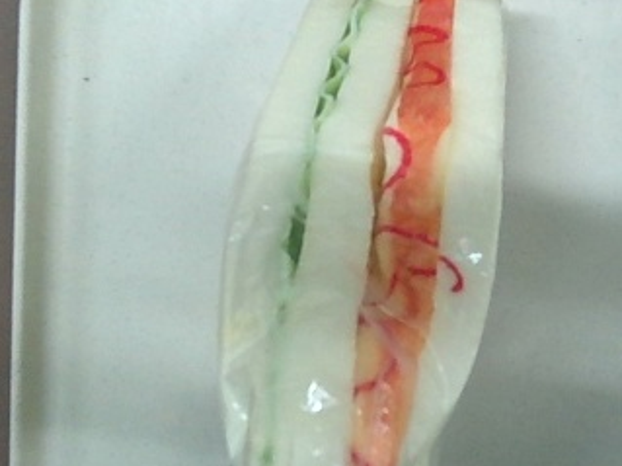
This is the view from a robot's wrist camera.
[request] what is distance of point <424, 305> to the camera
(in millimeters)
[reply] 132mm
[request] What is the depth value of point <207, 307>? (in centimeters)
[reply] 25.5cm
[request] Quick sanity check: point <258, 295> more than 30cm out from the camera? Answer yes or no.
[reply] no
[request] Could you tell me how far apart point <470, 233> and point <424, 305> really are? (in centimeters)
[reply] 1.6cm
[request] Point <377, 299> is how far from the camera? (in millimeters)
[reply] 131mm
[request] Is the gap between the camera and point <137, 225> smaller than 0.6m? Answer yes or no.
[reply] yes
